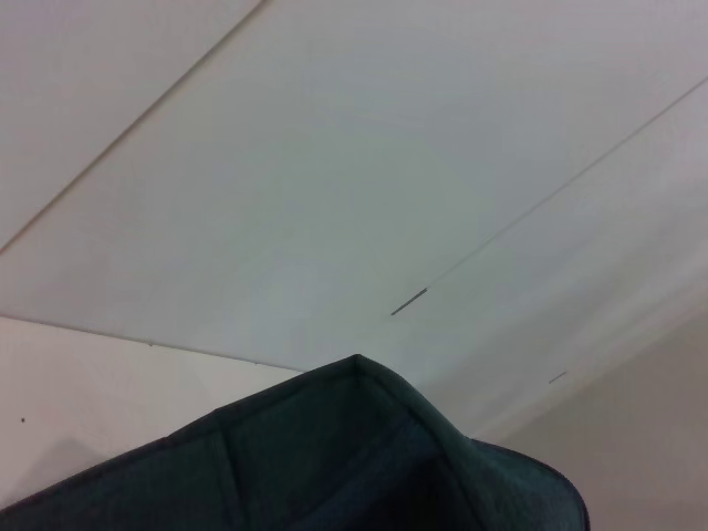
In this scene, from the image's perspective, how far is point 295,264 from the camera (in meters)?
0.489

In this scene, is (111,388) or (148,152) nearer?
(148,152)

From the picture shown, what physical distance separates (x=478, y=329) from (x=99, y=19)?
2.078 feet

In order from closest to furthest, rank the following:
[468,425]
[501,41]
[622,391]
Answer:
1. [501,41]
2. [468,425]
3. [622,391]

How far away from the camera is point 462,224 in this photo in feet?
1.848

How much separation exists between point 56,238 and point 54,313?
2.78 inches

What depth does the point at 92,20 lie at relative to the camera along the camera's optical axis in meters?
0.264

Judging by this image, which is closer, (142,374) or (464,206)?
(142,374)

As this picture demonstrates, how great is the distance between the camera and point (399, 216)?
19.76 inches

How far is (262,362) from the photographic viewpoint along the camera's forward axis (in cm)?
59.9

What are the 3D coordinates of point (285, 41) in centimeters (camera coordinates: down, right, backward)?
(-10.6, -2.8, -31.7)

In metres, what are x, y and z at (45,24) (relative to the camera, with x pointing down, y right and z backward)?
(-0.093, -0.114, -0.258)

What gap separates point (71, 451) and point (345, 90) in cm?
24.6

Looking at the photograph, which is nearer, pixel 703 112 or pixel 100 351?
pixel 100 351

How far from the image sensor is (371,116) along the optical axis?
0.391 metres

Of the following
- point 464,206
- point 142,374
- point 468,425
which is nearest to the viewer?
point 142,374

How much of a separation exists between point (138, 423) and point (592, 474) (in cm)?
140.0

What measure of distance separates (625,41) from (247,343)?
0.358 meters

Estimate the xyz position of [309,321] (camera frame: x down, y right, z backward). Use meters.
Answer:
(0.045, -0.032, -0.577)

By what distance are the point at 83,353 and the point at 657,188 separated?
0.586 meters

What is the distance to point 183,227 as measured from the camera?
1.287 ft

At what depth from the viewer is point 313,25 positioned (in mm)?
317

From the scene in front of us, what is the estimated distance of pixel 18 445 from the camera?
1.121 feet
